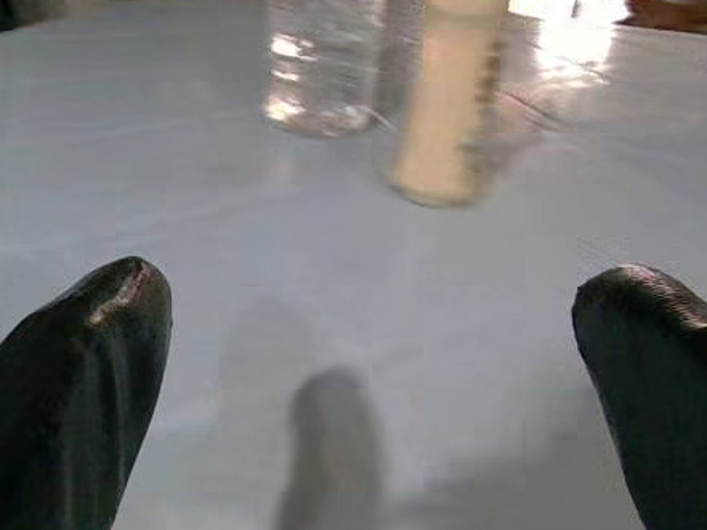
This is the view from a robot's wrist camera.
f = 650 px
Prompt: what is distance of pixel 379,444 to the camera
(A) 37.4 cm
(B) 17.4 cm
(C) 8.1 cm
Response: B

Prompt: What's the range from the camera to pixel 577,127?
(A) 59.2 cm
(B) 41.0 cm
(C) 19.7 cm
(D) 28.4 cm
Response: B

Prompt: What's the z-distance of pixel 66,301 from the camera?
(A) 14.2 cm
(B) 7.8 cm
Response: B

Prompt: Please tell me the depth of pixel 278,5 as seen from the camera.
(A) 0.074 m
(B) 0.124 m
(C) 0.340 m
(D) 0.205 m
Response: C

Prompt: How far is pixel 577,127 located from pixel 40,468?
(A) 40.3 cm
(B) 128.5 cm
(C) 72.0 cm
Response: A

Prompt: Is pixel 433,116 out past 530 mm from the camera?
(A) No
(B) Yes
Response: A

